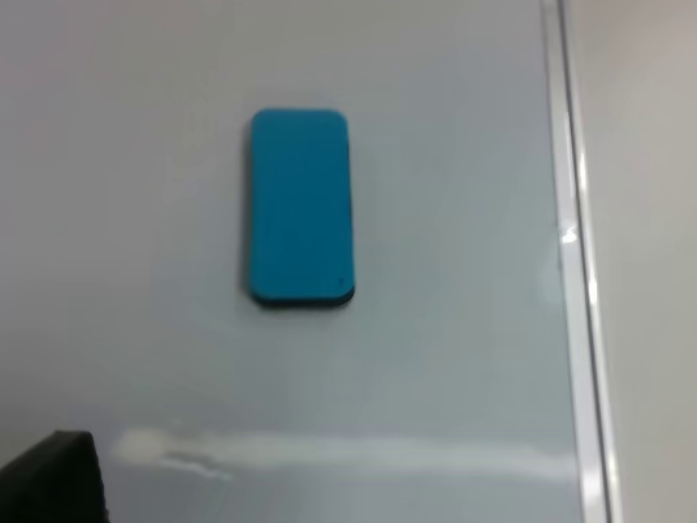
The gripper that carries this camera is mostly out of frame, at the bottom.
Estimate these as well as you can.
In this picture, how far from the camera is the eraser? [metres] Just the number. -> 0.404
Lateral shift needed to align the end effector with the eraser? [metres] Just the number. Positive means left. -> 0.046
